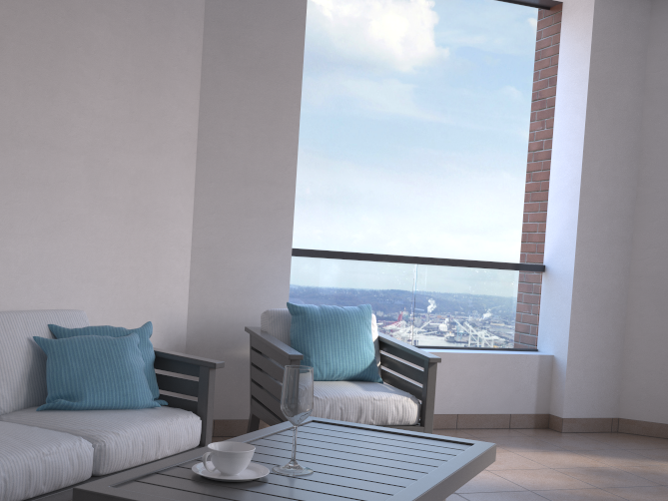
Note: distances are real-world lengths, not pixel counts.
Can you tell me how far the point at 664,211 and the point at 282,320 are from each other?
9.19 ft

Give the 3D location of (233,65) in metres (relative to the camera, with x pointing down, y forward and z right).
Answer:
(-1.03, 4.99, -0.56)

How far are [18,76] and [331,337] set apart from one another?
6.46ft

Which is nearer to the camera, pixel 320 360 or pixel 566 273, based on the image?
pixel 320 360

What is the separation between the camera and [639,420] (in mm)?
5918

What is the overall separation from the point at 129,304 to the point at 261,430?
1.77 meters

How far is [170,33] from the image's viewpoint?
4644 millimetres

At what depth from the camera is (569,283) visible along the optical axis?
586 cm

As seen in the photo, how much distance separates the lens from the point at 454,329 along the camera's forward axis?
591 cm

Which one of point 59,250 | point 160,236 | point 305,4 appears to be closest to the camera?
point 59,250

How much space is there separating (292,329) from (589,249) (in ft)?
7.56

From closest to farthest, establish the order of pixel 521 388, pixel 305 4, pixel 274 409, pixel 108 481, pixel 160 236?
1. pixel 108 481
2. pixel 274 409
3. pixel 160 236
4. pixel 305 4
5. pixel 521 388

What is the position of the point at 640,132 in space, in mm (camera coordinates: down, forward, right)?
(-786, 5991, 2046)

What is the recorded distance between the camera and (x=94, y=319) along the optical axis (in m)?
4.18

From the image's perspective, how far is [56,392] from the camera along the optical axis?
130 inches

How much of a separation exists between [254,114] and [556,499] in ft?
8.58

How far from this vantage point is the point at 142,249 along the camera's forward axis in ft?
14.8

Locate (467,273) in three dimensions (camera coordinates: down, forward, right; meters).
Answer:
(0.16, 5.93, 0.89)

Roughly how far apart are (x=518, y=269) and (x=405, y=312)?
88 centimetres

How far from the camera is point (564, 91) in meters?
6.07

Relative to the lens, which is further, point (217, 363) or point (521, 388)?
point (521, 388)

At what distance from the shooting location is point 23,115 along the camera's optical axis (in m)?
3.72

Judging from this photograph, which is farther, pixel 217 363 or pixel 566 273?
pixel 566 273
